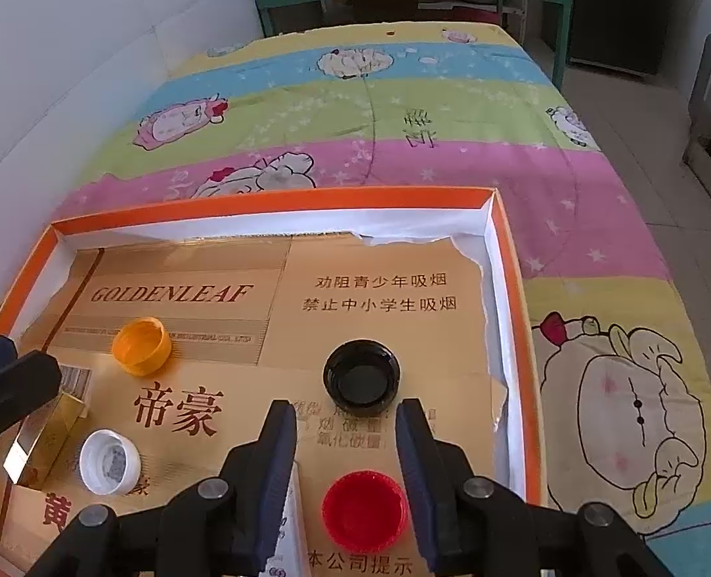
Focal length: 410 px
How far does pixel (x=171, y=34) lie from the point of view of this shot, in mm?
509 mm
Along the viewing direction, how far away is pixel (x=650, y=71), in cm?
148.2 cm
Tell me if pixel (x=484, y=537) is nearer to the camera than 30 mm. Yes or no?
no
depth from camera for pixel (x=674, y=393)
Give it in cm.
14.5 cm
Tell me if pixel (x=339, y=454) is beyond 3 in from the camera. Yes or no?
yes
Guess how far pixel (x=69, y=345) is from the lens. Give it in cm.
19.4 cm
